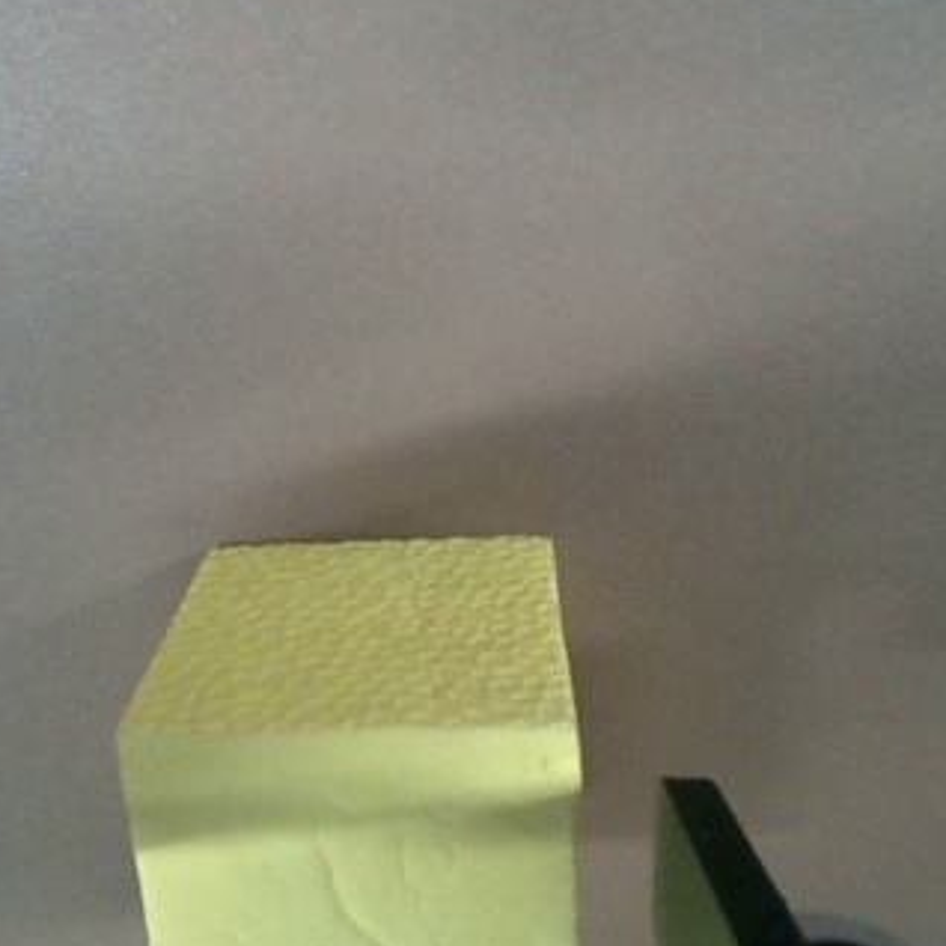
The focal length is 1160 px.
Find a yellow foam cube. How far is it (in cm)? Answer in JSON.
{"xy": [352, 730], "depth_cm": 14.4}
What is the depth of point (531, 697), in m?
0.149
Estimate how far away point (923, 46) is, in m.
0.168
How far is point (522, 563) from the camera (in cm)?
18.7
